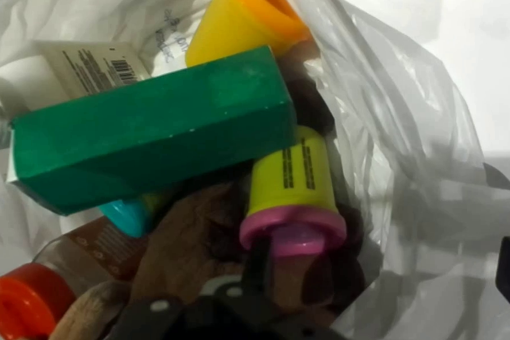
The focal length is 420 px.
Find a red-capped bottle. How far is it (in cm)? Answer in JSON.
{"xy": [28, 302], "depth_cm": 19.2}
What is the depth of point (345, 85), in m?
0.195
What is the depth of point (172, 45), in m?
0.240
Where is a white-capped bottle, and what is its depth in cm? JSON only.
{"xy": [70, 69], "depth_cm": 20.2}
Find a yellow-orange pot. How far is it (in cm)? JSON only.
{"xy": [237, 24], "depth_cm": 18.2}
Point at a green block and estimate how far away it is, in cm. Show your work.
Pixel: (157, 130)
Endpoints: (9, 178), (290, 98)
Apparent size = sqrt((290 - 9)^2 + (178 - 98)^2) = 292 px
Actual size ≈ 11.4 cm
Depth = focal length * actual size / apparent size = 420 * 11.4 / 292 = 16.4 cm
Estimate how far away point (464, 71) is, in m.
0.202
